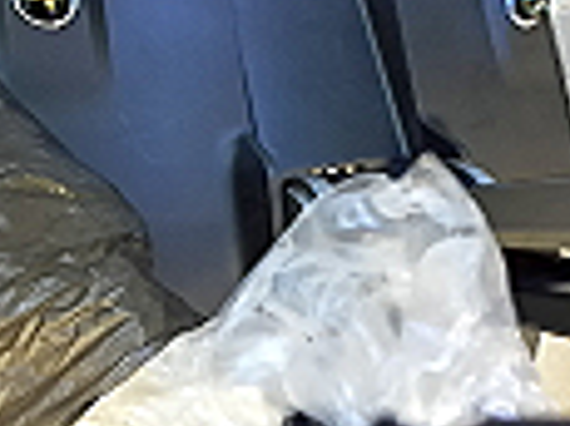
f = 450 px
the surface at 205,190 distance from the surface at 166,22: 17.4 centimetres
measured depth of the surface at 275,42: 51.2 centimetres
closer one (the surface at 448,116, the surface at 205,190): The surface at 205,190
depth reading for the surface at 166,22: 43.5 centimetres
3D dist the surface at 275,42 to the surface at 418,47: 16.7 centimetres
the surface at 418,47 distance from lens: 54.1 centimetres
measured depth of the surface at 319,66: 52.6 centimetres
